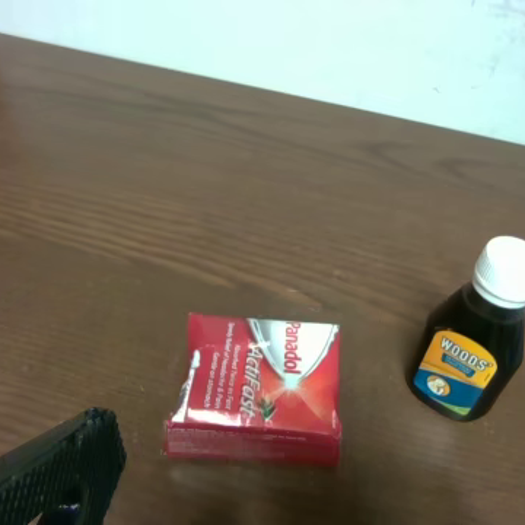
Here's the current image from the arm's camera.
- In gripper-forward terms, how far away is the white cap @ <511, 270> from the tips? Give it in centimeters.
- 12.1 cm.
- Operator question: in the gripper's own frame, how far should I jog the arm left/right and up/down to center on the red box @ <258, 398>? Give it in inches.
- Left 1.4 in, down 3.6 in.
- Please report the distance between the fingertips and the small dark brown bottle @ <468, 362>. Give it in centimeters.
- 16.7 cm.
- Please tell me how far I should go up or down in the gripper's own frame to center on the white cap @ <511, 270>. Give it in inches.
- Down 1.0 in.
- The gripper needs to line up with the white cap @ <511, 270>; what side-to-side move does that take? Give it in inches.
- Right 3.2 in.
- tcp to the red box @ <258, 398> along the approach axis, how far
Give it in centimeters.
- 11.0 cm.
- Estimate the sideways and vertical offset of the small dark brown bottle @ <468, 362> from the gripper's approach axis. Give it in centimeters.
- Right 7.0 cm, down 8.2 cm.
